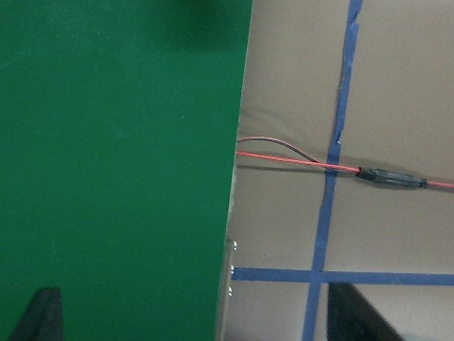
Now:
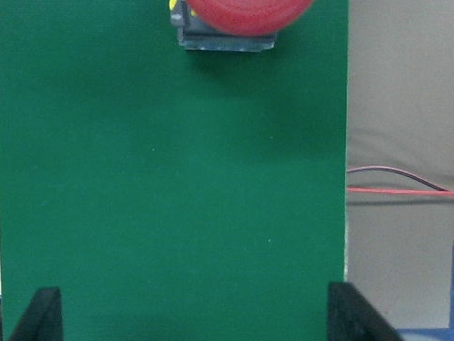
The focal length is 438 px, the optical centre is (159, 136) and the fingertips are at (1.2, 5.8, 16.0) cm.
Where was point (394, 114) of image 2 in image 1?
[286, 99]
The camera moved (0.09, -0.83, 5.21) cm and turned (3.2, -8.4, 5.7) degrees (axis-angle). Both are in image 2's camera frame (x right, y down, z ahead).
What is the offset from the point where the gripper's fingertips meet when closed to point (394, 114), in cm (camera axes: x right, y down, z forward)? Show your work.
Same point in image 1: (286, 99)
Lens distortion: small
With the camera's turn undone = (286, 99) rotated by (-3.2, 8.4, -5.7) degrees = (355, 106)
Disparity in x = 355 - 394 = -39 px
Pixels from centre = 355 - 159 = 196 px
Depth = (focal length · move right - pixels from centre · move ahead) / disparity = (438 · 0.09 - 196 · 5.21) / (-39) = (39.42 - 1021.16) / (-39) = -981.74 / (-39) = 25.2 cm
Right of the camera = (x - centre x) · depth / focal length = (394 - 159) · 25.2 / 438 = 13.5 cm
Down from the camera = (y - centre y) · depth / focal length = (114 - 136) · 25.2 / 438 = -1.3 cm
Offset = (right, down, depth) - fingertips = (13.5, -1.3, 25.2) - (1.2, 5.8, 16.0) = (12.3, -7.1, 9.2) cm
Is that point where the fingertips would close? no
